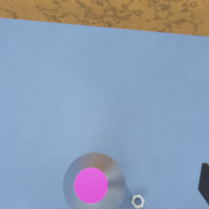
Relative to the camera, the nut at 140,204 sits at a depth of 12.5 inches.
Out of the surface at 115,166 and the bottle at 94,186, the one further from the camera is the surface at 115,166.
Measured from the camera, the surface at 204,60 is 15.5 inches away.
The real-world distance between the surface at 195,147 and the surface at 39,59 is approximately 11.7 inches.
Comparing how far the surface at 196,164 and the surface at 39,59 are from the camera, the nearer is the surface at 196,164.
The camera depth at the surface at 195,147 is 13.7 inches.
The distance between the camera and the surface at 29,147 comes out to 14.0 inches.
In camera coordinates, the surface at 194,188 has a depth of 13.0 inches.
